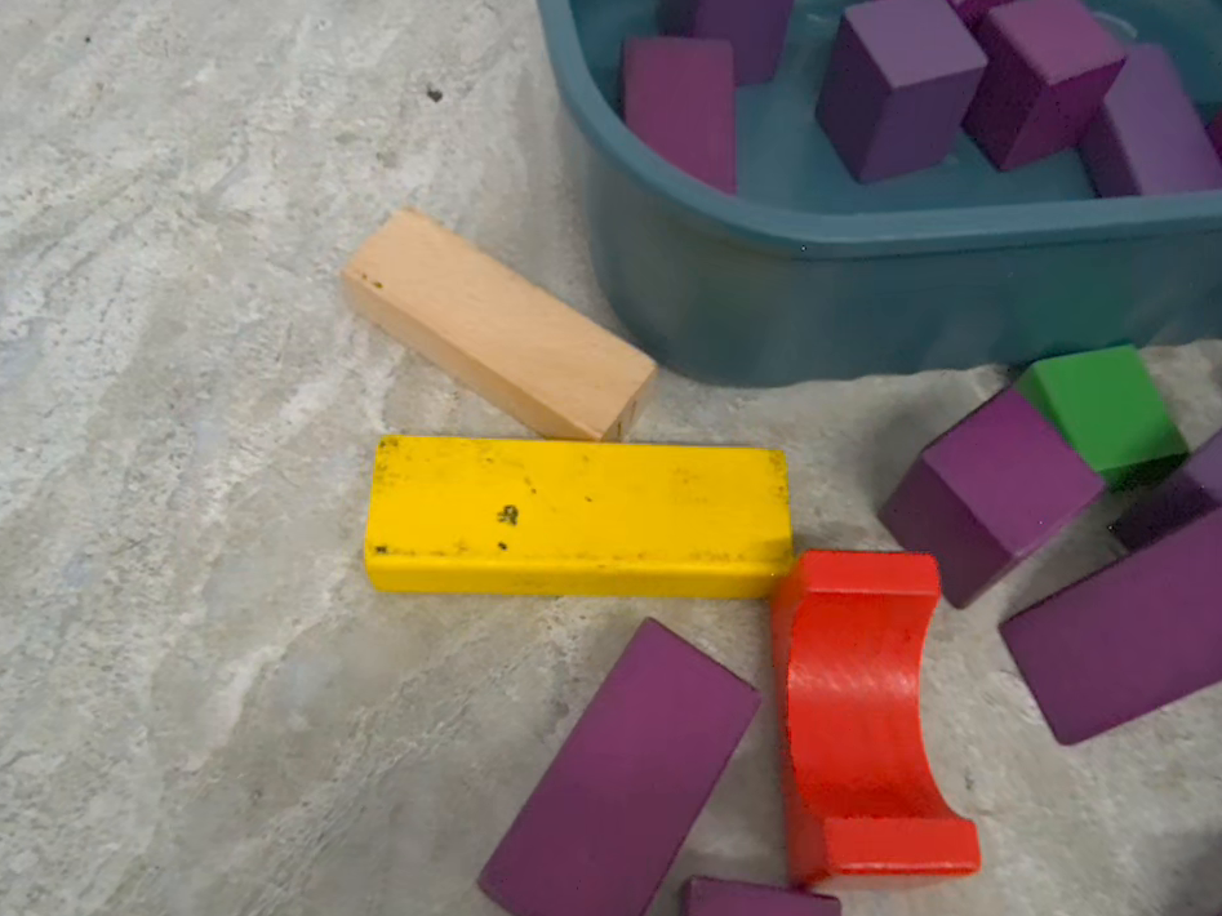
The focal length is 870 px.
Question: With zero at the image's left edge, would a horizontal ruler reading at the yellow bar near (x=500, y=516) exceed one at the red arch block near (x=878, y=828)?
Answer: no

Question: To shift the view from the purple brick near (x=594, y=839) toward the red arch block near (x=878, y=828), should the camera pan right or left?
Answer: right

